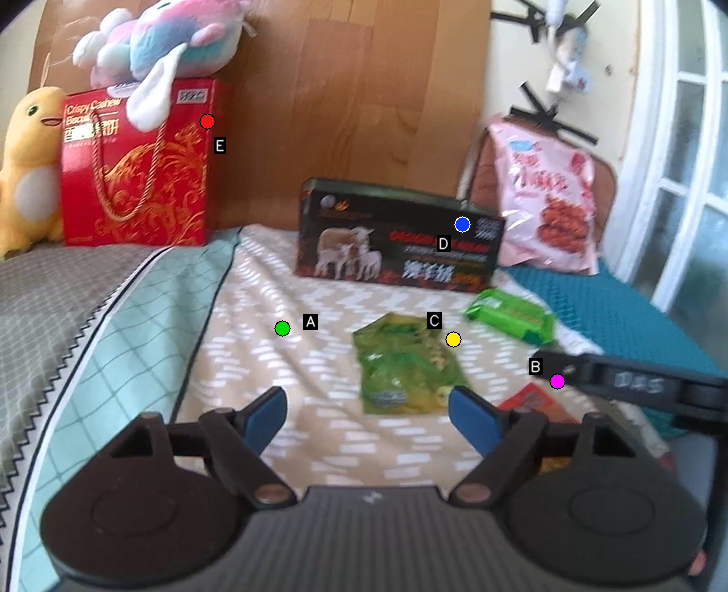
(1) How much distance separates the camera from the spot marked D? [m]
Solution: 0.311 meters
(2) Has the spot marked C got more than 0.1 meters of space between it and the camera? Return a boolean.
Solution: true
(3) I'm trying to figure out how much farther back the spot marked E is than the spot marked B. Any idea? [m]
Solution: 0.124 meters
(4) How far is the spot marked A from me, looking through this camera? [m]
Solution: 0.231 meters
